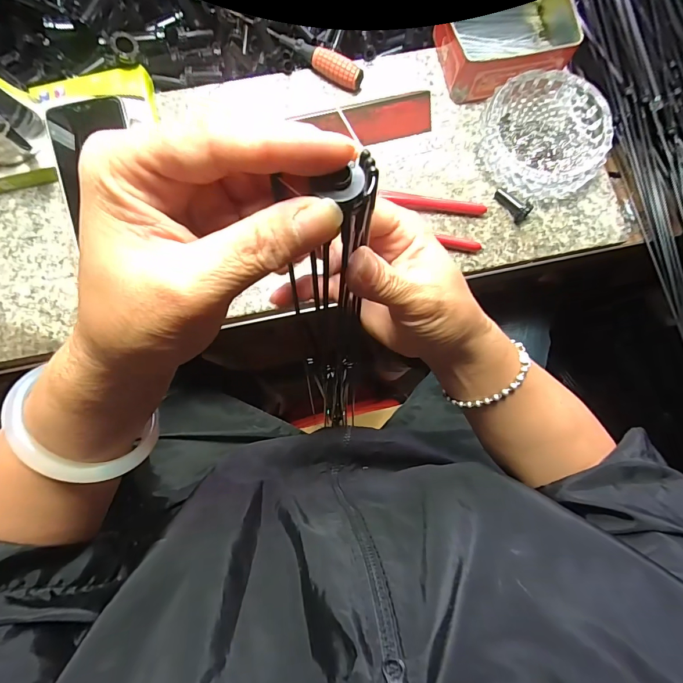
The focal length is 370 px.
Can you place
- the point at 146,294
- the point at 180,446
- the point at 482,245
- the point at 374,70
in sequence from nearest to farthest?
the point at 146,294, the point at 482,245, the point at 374,70, the point at 180,446

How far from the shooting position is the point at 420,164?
15.09 inches

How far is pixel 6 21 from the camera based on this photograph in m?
0.36

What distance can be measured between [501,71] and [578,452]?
36.3 cm

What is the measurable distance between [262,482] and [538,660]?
0.22 m

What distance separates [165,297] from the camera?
114 mm

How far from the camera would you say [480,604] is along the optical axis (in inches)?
7.68

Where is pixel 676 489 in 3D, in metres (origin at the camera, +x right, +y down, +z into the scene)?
(0.229, 0.101, 0.253)

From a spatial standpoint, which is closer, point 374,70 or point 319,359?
point 374,70

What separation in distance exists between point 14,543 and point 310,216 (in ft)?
0.73

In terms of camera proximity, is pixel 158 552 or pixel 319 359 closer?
pixel 158 552

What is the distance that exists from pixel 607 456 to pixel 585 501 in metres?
0.04

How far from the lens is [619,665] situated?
0.16 metres

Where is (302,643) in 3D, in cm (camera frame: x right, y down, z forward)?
(-2.0, 15.6, 19.0)

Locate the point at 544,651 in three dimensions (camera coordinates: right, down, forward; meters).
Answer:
(0.092, 0.141, 0.168)

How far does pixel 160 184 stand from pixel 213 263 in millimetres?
33

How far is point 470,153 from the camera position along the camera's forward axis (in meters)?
0.39

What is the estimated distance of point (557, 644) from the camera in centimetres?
16.8

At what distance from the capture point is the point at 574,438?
0.26m

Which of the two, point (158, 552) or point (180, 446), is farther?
point (180, 446)

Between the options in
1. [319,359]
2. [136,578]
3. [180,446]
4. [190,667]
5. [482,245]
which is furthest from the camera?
[319,359]

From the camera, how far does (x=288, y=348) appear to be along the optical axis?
2.829 feet

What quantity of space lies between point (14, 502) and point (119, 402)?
0.09 meters
